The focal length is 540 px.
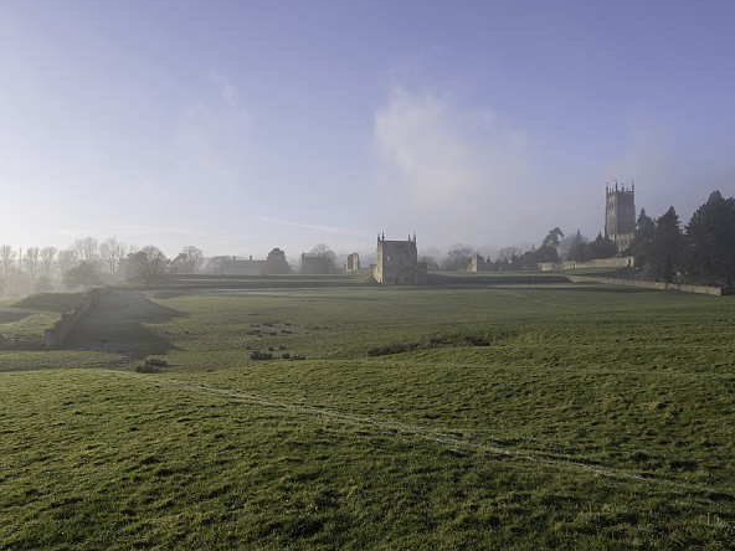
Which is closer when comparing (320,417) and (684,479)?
(684,479)

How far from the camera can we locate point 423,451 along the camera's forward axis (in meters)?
12.4

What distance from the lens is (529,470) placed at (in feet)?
36.0

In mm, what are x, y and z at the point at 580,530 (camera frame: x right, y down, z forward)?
(3368, 4027, 8436)

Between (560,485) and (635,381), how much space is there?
9.92 metres

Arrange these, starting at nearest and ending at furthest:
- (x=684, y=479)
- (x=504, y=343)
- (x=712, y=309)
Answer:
(x=684, y=479) < (x=504, y=343) < (x=712, y=309)

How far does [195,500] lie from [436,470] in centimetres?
469

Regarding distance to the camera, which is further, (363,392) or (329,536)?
(363,392)

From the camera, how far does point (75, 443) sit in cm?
1443

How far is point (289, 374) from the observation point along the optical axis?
79.7ft

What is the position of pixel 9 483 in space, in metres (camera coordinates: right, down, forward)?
(-7.43, 4.33, 11.78)

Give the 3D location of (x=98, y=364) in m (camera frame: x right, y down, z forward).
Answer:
(-14.74, 4.89, 30.69)

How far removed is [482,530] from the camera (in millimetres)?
8666

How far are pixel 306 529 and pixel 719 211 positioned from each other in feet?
240

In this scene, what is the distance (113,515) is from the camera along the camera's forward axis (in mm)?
10053

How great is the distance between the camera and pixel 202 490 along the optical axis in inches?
425

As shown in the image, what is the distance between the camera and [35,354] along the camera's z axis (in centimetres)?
3377

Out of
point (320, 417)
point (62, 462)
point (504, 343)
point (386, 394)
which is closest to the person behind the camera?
point (62, 462)

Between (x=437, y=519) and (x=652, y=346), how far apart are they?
1838 centimetres

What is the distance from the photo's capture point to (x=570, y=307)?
4753 centimetres

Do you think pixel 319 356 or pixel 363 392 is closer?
pixel 363 392

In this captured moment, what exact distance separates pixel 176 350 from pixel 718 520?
1250 inches

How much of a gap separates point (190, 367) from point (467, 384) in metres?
15.4
